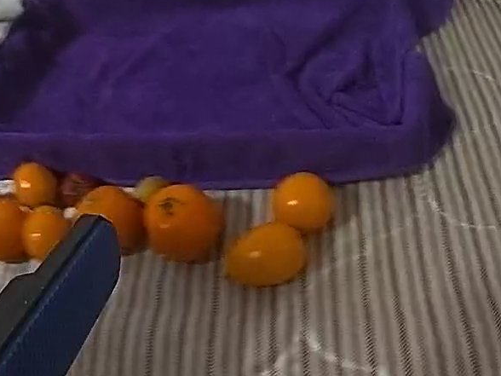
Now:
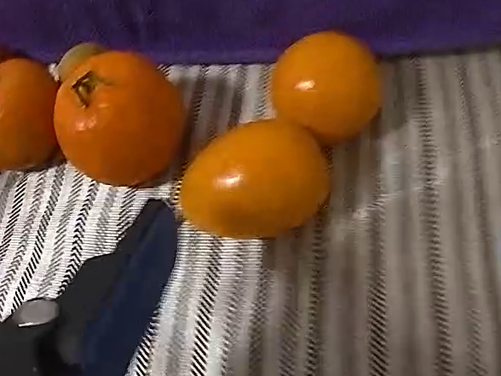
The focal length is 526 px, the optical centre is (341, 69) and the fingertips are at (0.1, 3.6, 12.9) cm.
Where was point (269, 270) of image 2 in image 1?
[275, 304]
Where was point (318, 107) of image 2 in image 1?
[299, 213]
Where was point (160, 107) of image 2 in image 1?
[209, 216]
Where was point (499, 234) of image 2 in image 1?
[405, 281]
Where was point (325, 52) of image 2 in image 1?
[303, 183]
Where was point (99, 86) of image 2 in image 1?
[176, 205]
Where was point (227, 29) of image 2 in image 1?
[241, 168]
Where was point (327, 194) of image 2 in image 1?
[305, 261]
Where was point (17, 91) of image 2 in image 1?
[114, 207]
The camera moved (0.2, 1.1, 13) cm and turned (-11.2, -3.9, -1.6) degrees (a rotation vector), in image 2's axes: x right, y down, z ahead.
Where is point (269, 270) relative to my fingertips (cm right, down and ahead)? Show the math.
Same point in image 1: (275, 304)
Lens distortion: too large to triangulate
Depth ~ 14.0 cm
Right of the camera ~ -2.0 cm
Down from the camera ~ 5.7 cm
Offset = (right, down, depth) - fingertips = (-2.0, 5.7, 14.0) - (0.1, 3.6, 12.9) = (-2.1, 2.1, 1.1) cm
Between the fingers? no
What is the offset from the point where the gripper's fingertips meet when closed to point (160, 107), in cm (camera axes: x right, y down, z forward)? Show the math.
Same point in image 1: (209, 216)
Lens distortion: small
Without the rotation = (209, 216) rotated by (11.2, 3.9, 1.6) degrees = (248, 105)
Disparity in x = 248 - 160 = 88 px
Pixels from centre = 248 - 341 = -93 px
Depth = (focal length * move right - pixels from centre * move ahead) / disparity = (526 * 0.2 - (-93) * 13) / 88 = (105.2 - (-1209)) / 88 = 1314.2 / 88 = 14.9 cm
Right of the camera ~ -5.4 cm
Down from the camera ~ 1.1 cm
Offset = (right, down, depth) - fingertips = (-5.4, 1.1, 14.9) - (0.1, 3.6, 12.9) = (-5.5, -2.5, 2.0) cm
Between the fingers? no
